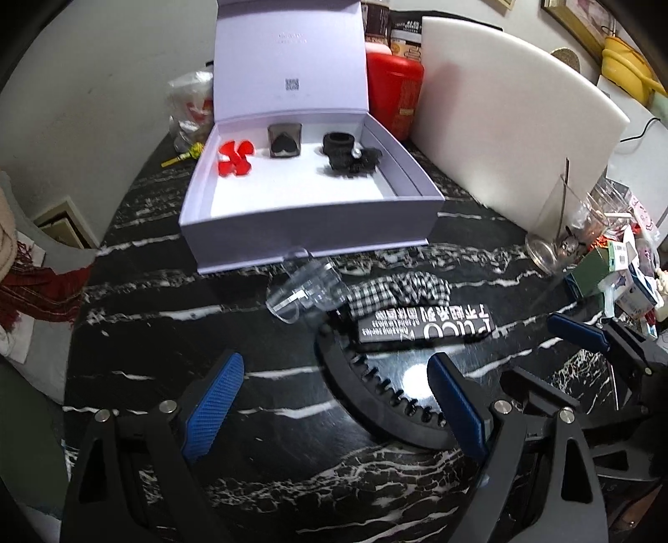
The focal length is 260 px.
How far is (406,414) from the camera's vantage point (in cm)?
14.8

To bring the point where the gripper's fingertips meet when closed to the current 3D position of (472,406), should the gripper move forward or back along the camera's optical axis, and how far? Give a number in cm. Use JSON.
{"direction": "back", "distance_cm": 6.1}

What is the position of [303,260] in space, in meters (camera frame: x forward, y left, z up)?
(0.212, 0.024, 0.018)

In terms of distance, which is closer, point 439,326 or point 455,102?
point 439,326

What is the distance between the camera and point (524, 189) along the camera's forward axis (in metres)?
0.251

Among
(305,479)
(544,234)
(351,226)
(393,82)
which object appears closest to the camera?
(305,479)

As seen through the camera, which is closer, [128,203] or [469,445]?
[469,445]

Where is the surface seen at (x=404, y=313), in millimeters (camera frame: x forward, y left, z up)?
(182, -53, -22)

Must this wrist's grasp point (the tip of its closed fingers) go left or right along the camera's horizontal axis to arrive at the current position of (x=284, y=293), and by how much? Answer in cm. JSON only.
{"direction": "left", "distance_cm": 3.6}

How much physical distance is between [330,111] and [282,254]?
0.795 feet

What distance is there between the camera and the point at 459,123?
0.904 ft

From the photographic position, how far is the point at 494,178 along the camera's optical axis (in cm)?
27.8

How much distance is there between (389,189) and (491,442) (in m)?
0.290

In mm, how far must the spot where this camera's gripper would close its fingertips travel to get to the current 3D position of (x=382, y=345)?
59

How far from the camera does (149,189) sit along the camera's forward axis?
28.4 cm

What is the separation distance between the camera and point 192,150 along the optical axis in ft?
1.015

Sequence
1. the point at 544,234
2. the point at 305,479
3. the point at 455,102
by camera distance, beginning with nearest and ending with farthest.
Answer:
the point at 305,479
the point at 544,234
the point at 455,102

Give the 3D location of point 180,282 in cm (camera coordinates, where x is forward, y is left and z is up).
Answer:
(20.4, 13.9, 0.0)

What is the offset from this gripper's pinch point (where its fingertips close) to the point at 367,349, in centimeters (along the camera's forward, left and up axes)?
(5.4, -2.6, -1.5)

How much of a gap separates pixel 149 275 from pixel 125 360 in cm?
8.7

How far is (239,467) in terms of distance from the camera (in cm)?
12.9

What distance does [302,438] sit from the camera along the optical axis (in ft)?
0.479

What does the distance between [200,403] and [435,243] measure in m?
0.252

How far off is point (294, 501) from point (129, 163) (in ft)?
2.517

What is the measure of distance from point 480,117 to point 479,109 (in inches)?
0.50

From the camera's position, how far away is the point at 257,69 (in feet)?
0.840
